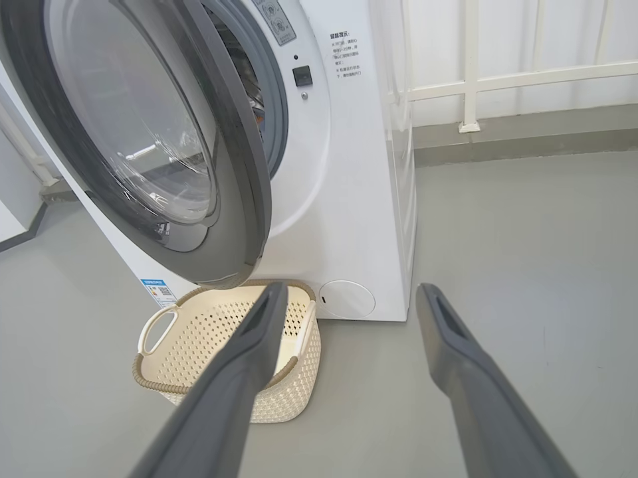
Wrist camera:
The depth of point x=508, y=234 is 74.3 cm.
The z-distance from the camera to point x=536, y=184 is 90.1 cm.
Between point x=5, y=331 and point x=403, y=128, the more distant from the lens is point x=5, y=331.
